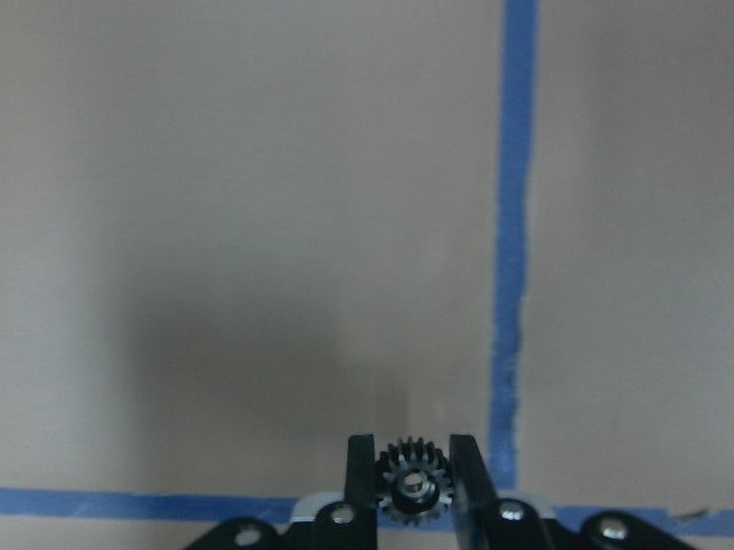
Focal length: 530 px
**Estimate how far from the lens point column 551, row 447 is.
1: 3.8 inches 2: 6.8 inches 3: 12.3 inches**
2: 6.8 inches

**Estimate how far from the lens point column 552, row 162 is.
1: 6.3 inches 2: 9.6 inches**
1: 6.3 inches

**Estimate how far from the lens point column 352, row 277 is.
1: 34.9 inches 2: 11.5 inches 3: 20.0 inches 4: 6.6 inches**
4: 6.6 inches

**Estimate how far from the lens point column 427, row 390 is.
1: 3.8 inches 2: 2.1 inches 3: 6.8 inches**
3: 6.8 inches

**Estimate how far from the lens point column 287, row 101 is.
1: 1.6 inches 2: 6.3 inches 3: 2.6 inches 4: 4.0 inches**
2: 6.3 inches

